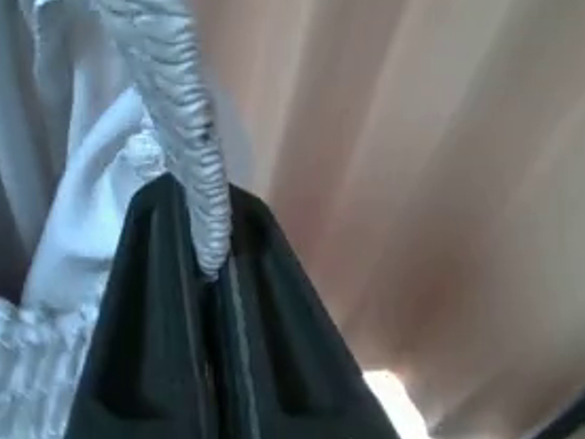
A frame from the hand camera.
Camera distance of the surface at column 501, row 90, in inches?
26.5
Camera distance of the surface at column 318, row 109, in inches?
31.1
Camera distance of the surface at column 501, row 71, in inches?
26.0
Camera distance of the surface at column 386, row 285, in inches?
35.8
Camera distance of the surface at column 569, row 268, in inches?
29.5
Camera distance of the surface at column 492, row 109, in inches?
27.1
